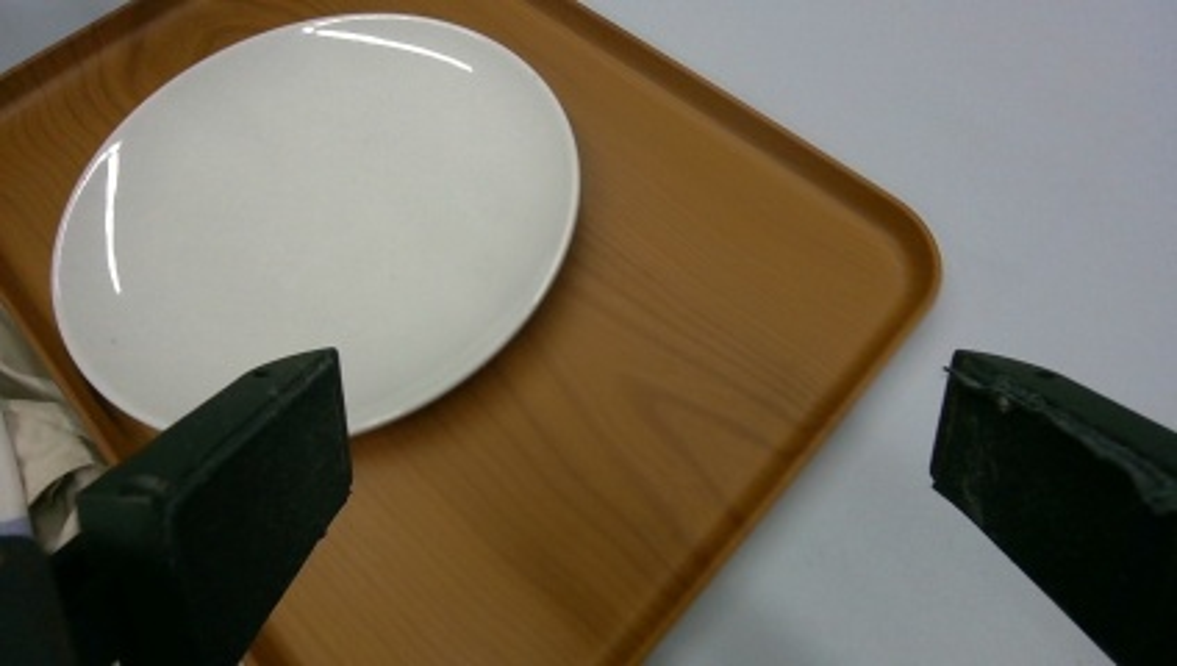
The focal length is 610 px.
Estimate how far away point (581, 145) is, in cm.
26.2
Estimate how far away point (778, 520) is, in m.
0.196
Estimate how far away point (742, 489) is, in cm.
19.7
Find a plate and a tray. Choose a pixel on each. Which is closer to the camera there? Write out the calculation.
Plate: at (331, 195), depth ≈ 25.4 cm
Tray: at (723, 320), depth ≈ 22.3 cm
Depths: 22.3 < 25.4
Answer: tray
